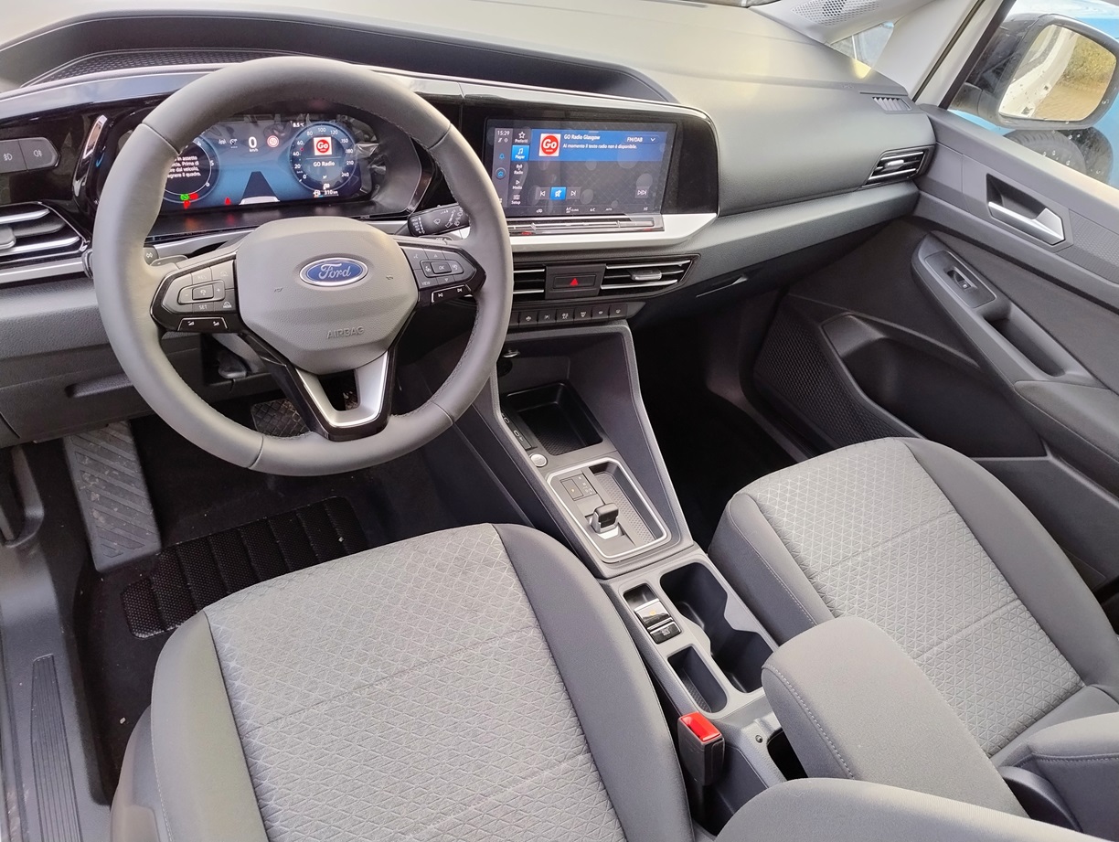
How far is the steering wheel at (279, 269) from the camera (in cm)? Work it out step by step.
Opposite edges: (93, 266), (512, 266)
True size ≈ 39.3 cm
Size in the image = 512 - 93 = 419 px
Focal length ≈ 780 px
Distance = focal length * true size / size in the image = 780 * 39.3 / 419 = 73.2 cm
